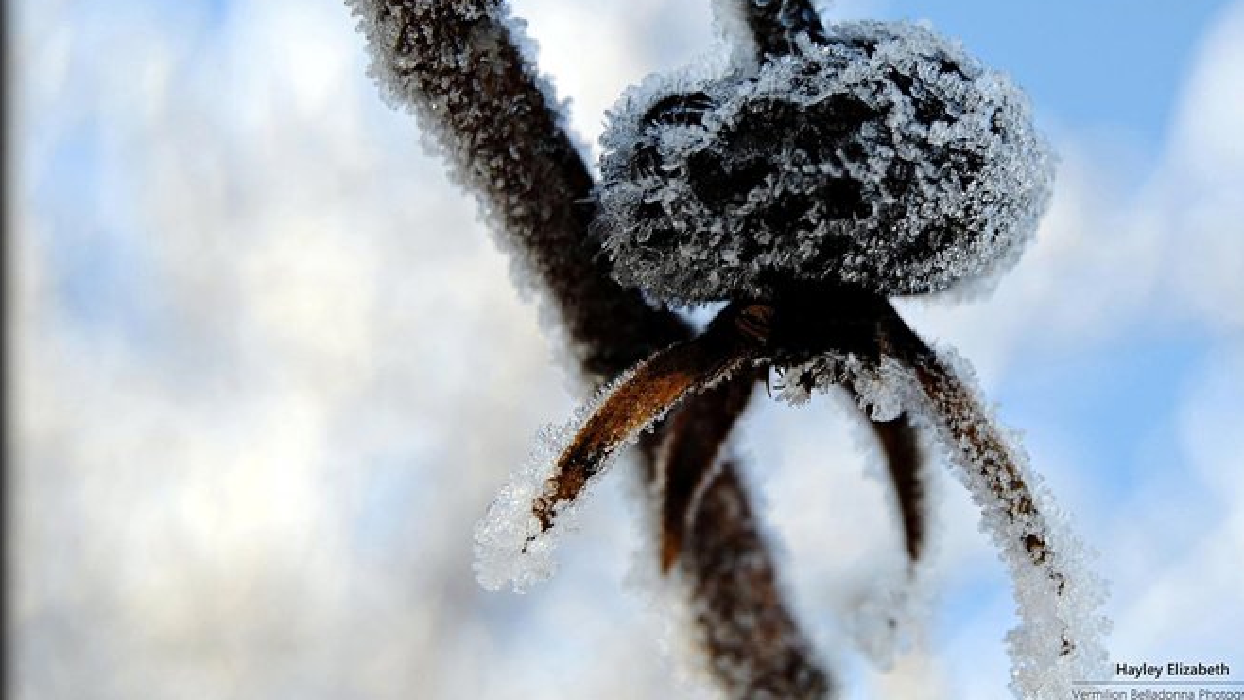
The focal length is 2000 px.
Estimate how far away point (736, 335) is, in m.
0.066
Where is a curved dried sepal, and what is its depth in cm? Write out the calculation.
Pixel: (980, 456)
Edges: (893, 313), (1074, 649)
Size in pixels = √((1074 − 893)² + (649 − 313)²) = 382 px
Actual size ≈ 1.3 cm
Depth = focal length × actual size / size in pixels = 2000 × 1.3 / 382 = 6.8 cm
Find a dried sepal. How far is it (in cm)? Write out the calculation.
Pixel: (1010, 523)
Edges: (893, 315), (1082, 674)
Size in pixels = √((1082 − 893)² + (674 − 315)²) = 406 px
Actual size ≈ 1.4 cm
Depth = focal length × actual size / size in pixels = 2000 × 1.4 / 406 = 6.9 cm
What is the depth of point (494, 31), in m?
0.067
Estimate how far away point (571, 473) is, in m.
0.065
